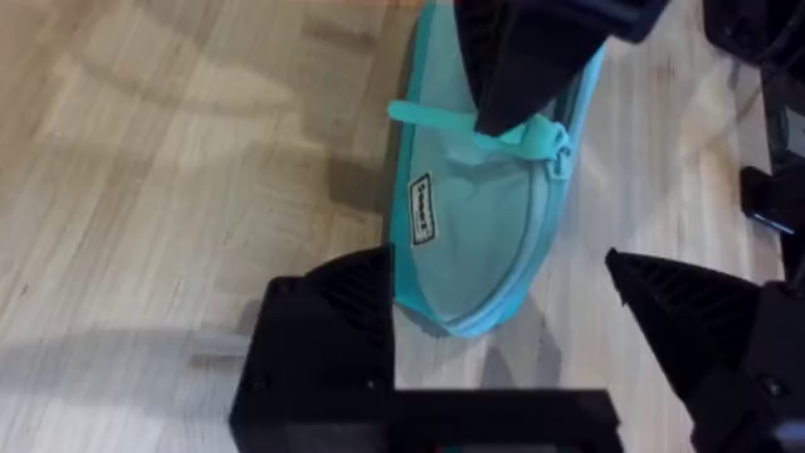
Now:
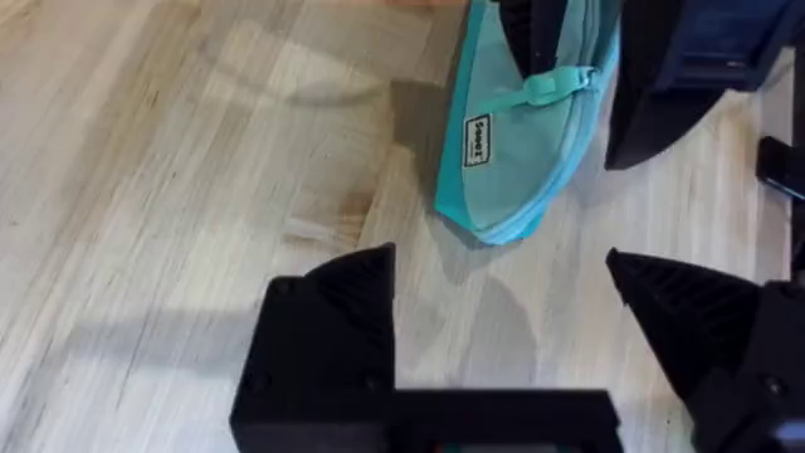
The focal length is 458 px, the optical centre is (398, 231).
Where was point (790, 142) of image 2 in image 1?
[769, 172]
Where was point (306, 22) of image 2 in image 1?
[213, 65]
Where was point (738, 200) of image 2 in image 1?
[728, 241]
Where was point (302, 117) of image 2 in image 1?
[212, 190]
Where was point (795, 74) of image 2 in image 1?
[764, 97]
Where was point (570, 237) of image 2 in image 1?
[555, 308]
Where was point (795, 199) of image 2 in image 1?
[784, 234]
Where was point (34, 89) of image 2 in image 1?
out of view
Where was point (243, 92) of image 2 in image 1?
[128, 163]
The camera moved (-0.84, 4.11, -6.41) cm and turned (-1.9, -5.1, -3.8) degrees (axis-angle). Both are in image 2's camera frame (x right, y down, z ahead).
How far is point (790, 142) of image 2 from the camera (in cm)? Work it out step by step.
Match in image 1: (769, 172)
Lens distortion: small
Corrected for the turn = (769, 172) rotated by (1.9, 5.1, 3.8) degrees = (848, 179)
Disparity in x = 848 - 790 = 58 px
Pixels from centre = 848 - 398 = 450 px
Depth = (focal length * move right - pixels from centre * move ahead) / disparity = (458 * (-0.84) - 450 * (-6.41)) / 58 = (-384.72 - (-2884.5)) / 58 = 2499.78 / 58 = 43.1 cm
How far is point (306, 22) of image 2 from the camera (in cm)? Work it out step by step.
Match in image 1: (213, 65)
Lens distortion: small
Corrected for the turn = (213, 65) rotated by (1.9, 5.1, 3.8) degrees = (268, 43)
Disparity in x = 268 - 306 = -38 px
Pixels from centre = 268 - 398 = -130 px
Depth = (focal length * move right - pixels from centre * move ahead) / disparity = (458 * (-0.84) - (-130) * (-6.41)) / (-38) = (-384.72 - 833.3) / (-38) = -1218.02 / (-38) = 32.1 cm
